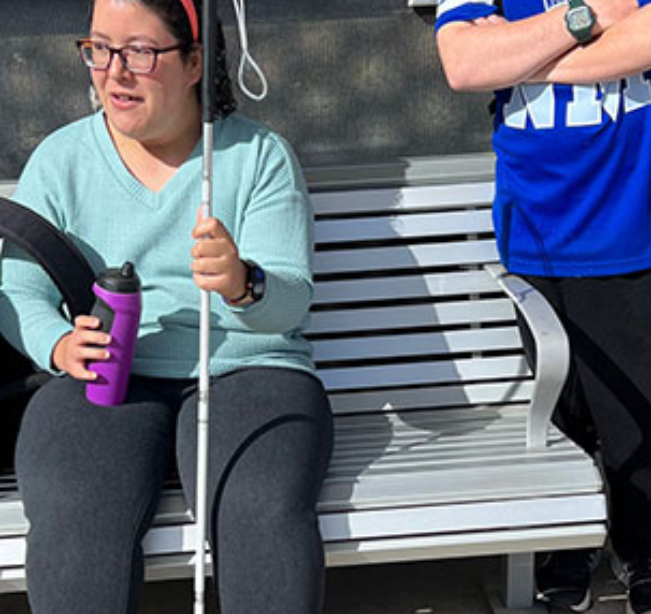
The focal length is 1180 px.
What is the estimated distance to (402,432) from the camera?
10.0 ft

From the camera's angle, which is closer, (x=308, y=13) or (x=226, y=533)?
(x=226, y=533)

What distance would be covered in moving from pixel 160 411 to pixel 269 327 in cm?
31

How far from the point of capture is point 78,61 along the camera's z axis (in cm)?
331

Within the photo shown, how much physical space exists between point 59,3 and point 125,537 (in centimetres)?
158

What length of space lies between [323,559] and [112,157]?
1.04m

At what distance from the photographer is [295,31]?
332 centimetres

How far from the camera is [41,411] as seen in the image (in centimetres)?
263

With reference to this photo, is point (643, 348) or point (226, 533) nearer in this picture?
point (226, 533)

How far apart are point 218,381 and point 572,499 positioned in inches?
33.1

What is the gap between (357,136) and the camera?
3.44m

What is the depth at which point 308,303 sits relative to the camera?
8.83 ft

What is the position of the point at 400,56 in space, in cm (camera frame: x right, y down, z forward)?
(21, -72, 337)

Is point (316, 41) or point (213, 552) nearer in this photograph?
point (213, 552)

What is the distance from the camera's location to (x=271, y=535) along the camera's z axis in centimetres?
243

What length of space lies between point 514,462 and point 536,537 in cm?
19

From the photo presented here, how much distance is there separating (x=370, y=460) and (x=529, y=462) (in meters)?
0.37

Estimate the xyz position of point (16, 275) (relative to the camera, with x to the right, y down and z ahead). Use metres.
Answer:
(-0.71, -0.07, 2.72)

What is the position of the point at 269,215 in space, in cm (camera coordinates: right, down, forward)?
(-13, -21, 270)

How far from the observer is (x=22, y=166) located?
3403mm

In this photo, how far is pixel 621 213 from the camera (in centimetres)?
278
